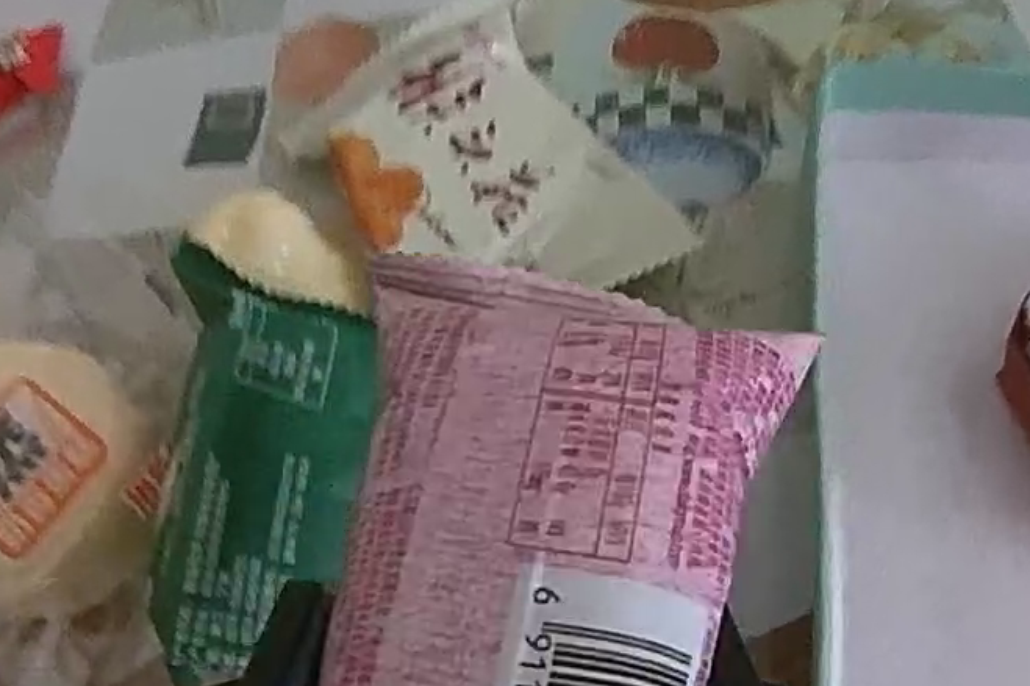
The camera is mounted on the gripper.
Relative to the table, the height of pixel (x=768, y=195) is 0.000 m.
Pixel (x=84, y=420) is 0.039 m above the table.
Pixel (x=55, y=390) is 0.042 m above the table.
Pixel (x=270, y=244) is 0.034 m above the table.
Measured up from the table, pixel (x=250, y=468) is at 0.039 m.
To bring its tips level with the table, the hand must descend 0.057 m.
